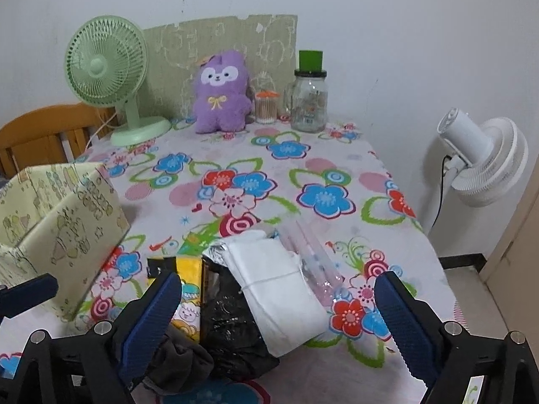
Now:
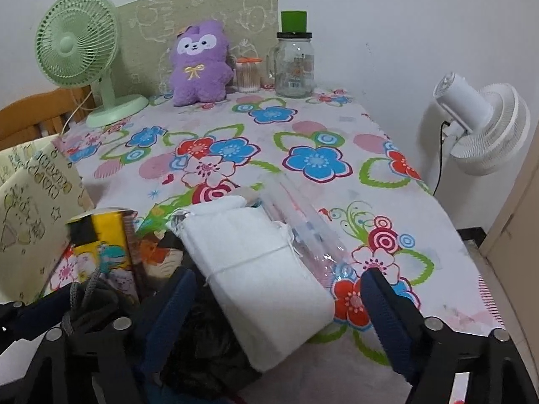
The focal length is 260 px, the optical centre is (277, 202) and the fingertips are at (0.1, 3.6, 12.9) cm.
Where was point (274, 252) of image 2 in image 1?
[289, 274]
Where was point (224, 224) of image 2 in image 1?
[256, 249]
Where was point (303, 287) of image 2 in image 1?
[311, 304]
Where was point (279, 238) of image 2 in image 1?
[293, 265]
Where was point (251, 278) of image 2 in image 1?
[273, 292]
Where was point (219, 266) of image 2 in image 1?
[252, 280]
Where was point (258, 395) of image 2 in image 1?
[273, 384]
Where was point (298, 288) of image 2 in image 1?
[307, 305]
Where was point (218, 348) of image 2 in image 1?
[248, 341]
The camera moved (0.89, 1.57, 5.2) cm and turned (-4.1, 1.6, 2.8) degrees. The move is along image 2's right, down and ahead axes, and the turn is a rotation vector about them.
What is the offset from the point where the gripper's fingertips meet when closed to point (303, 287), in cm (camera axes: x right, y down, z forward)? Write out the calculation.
Same point in image 1: (311, 304)
Lens distortion: small
Corrected for the turn = (311, 304) rotated by (4.1, -1.6, -2.8) degrees = (307, 281)
Parallax in y = 281 − 287 = -6 px, too small to triangulate
Estimated depth ≈ 13.5 cm
Right of the camera ≈ 1.4 cm
Down from the camera ≈ 4.6 cm
From the fingertips = (right, down, depth) − fingertips = (1.4, 4.6, 13.5) − (0.1, 3.6, 12.9) = (1.3, 1.0, 0.6) cm
Between the fingers? maybe
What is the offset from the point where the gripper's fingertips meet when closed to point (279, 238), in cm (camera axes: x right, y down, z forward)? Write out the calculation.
Same point in image 1: (293, 265)
Lens distortion: too large to triangulate
Estimated depth ≈ 15.5 cm
Right of the camera = (x − centre x) × depth ÷ focal length = (279 − 277) × 15.5 ÷ 260 = 0.1 cm
Down from the camera = (y − centre y) × depth ÷ focal length = (238 − 202) × 15.5 ÷ 260 = 2.1 cm
From the fingertips = (right, down, depth) − fingertips = (0.1, 2.1, 15.5) − (0.1, 3.6, 12.9) = (0.0, -1.5, 2.6) cm
Between the fingers? no
